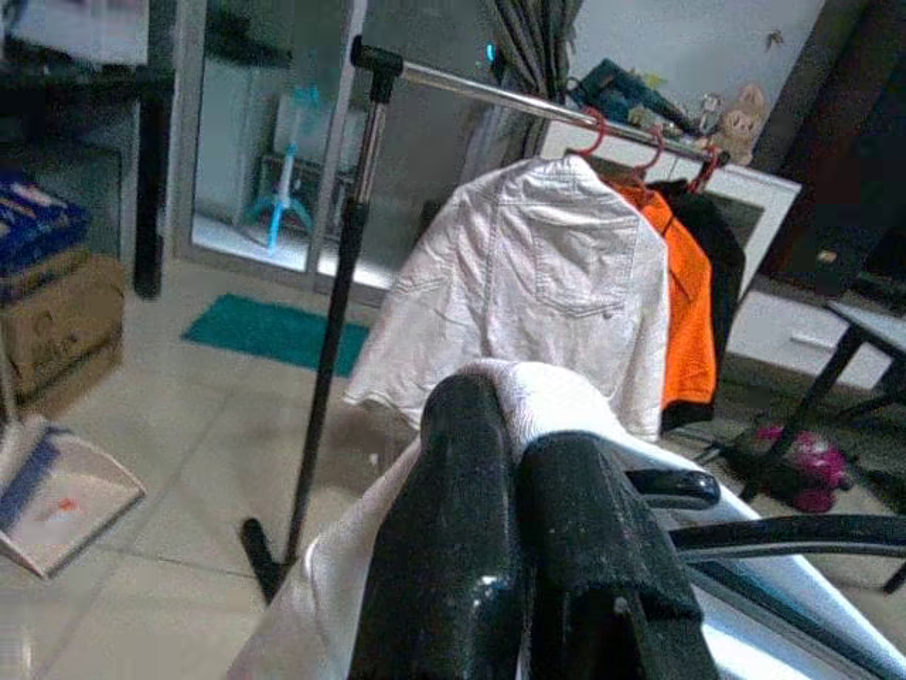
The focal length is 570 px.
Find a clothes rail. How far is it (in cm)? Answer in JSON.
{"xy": [566, 115], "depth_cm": 78.0}
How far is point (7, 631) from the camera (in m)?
0.846
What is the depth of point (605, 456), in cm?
7.3
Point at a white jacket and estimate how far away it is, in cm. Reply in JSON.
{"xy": [540, 282], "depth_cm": 88.4}
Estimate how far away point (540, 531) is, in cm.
6.3
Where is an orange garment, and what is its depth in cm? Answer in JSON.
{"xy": [685, 312], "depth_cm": 89.9}
